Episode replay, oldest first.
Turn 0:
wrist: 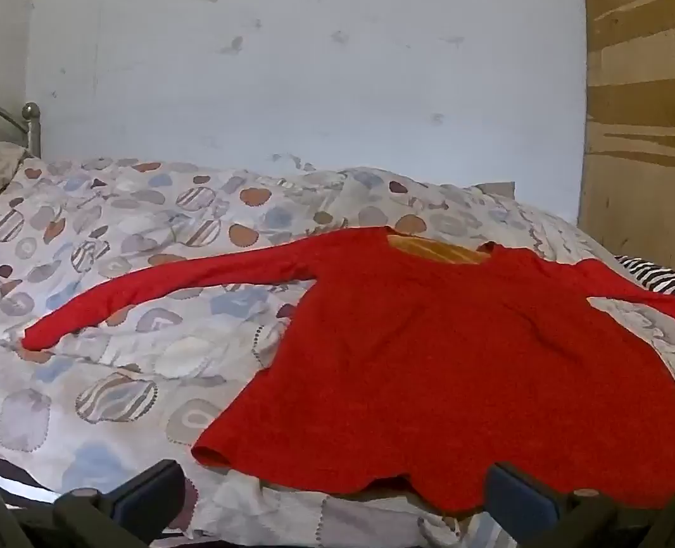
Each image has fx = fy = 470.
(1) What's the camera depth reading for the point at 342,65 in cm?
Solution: 158.6 centimeters
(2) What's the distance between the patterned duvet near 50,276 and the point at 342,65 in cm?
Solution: 129.9 centimeters
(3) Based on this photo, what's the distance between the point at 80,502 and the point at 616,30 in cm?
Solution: 179.9 centimeters
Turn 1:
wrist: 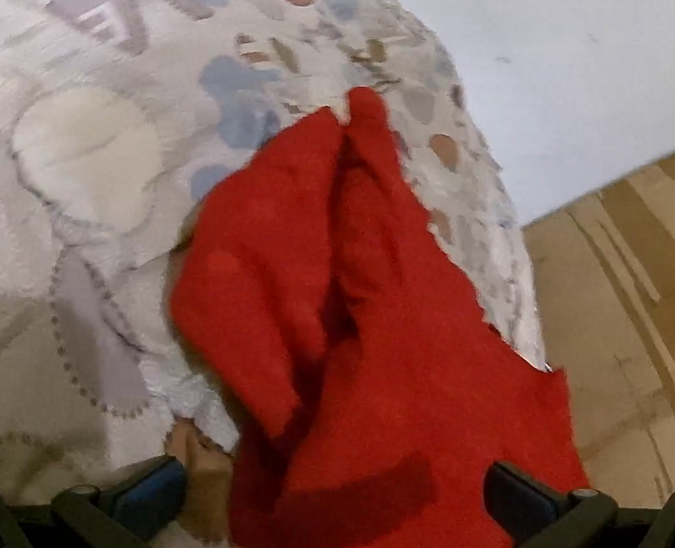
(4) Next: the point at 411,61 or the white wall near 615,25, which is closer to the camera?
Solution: the point at 411,61
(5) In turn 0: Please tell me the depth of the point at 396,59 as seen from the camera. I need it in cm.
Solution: 157.1 centimeters
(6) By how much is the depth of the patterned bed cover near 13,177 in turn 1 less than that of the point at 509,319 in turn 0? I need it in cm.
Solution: 34.6 centimeters
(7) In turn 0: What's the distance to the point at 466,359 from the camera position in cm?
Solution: 38.7 centimeters
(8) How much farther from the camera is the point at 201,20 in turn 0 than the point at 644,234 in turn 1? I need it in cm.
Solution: 31.3 centimeters
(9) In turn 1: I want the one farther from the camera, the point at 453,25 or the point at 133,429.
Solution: the point at 453,25
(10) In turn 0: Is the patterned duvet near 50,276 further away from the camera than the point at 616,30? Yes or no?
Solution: no
